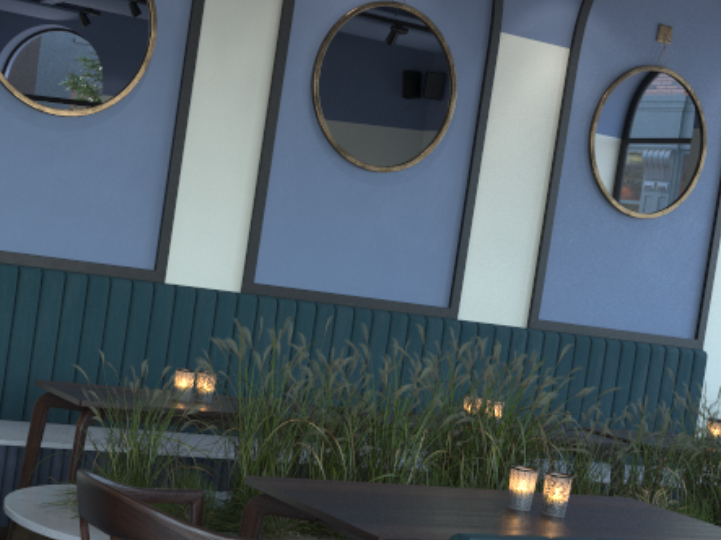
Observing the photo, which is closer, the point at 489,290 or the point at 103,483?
the point at 103,483

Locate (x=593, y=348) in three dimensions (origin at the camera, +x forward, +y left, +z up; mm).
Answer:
(8154, -1282, -440)

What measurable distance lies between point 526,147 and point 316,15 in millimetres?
1462

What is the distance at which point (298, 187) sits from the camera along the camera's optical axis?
282 inches

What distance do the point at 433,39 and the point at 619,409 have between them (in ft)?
7.81

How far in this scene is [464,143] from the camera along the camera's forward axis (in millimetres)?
7664

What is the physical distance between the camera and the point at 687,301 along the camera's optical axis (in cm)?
860

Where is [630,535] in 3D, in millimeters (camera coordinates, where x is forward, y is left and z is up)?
(4056, -742, -735)

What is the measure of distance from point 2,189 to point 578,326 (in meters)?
3.40

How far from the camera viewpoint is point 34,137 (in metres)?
6.40

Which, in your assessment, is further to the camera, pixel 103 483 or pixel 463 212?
pixel 463 212

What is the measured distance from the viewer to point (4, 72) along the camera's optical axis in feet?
20.6

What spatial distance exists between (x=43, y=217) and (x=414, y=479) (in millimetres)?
2480

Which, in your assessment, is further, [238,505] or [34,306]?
[34,306]

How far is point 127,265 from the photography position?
670cm

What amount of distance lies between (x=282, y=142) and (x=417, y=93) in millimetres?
819

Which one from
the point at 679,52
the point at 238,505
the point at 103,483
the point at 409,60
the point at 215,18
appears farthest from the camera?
the point at 679,52

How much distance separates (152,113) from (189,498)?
316 cm

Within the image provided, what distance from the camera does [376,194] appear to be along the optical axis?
24.3 ft

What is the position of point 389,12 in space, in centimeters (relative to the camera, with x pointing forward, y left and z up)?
(733, -14, 130)

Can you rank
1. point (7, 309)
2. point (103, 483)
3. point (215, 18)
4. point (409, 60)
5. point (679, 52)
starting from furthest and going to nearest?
point (679, 52) > point (409, 60) > point (215, 18) > point (7, 309) > point (103, 483)

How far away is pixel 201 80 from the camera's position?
682 cm

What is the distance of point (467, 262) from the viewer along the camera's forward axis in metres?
7.74
